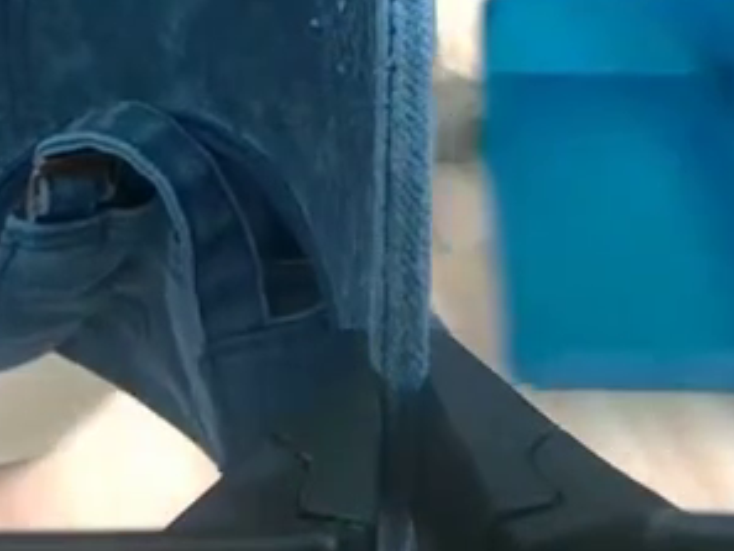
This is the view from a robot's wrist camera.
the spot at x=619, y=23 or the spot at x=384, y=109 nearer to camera spot at x=384, y=109
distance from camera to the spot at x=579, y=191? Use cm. 52.3
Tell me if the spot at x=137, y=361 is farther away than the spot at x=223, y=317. Yes.
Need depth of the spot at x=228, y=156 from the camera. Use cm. 15.1
